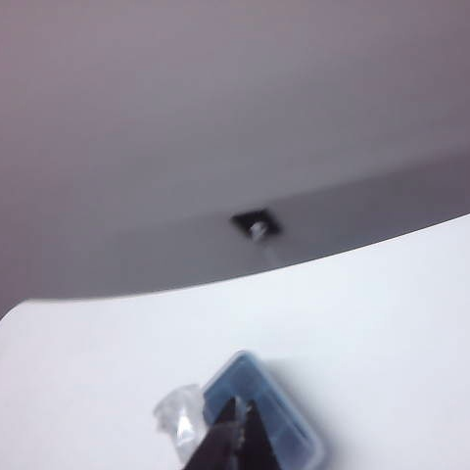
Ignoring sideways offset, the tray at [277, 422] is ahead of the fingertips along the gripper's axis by 151 mm.
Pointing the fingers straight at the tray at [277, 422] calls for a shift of 2 mm right and 216 mm down.
